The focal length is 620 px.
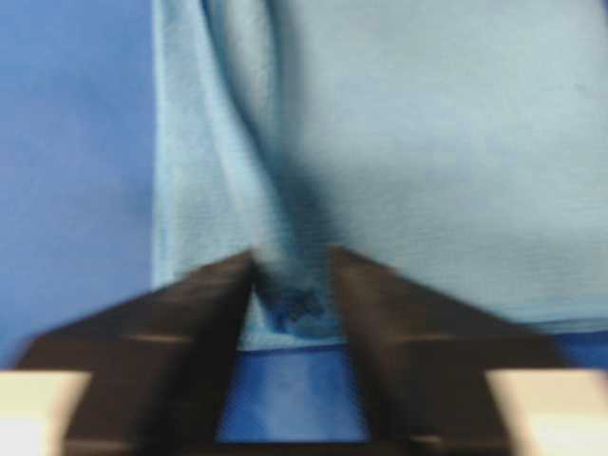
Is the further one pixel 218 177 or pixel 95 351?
pixel 218 177

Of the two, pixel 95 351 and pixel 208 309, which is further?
pixel 208 309

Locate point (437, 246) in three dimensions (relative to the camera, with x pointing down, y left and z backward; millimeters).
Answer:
(3, -44, -200)

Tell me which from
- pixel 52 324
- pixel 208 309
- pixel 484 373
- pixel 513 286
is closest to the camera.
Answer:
pixel 484 373

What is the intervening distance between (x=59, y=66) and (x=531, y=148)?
194 mm

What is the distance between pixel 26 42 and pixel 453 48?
18.3cm

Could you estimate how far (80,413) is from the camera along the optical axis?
0.254ft

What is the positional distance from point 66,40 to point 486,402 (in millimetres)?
251

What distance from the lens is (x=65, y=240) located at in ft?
0.792

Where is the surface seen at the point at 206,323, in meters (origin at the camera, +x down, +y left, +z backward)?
(0.015, 0.017, -0.109)

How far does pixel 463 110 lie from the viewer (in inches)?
8.32

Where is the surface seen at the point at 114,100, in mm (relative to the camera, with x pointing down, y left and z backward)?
(-56, 77, -254)

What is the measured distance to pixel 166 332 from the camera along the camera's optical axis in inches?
3.67

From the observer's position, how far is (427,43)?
0.219 meters

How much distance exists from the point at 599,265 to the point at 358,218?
0.249ft

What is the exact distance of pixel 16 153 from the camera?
0.840 feet

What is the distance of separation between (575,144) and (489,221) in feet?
0.127

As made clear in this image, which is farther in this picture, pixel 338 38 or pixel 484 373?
pixel 338 38

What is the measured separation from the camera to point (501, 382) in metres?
0.078

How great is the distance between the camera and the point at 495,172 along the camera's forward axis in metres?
0.203

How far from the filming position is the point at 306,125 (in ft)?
0.713

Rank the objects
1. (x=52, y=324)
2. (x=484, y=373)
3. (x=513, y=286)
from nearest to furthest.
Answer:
1. (x=484, y=373)
2. (x=513, y=286)
3. (x=52, y=324)

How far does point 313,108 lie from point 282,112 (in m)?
0.011
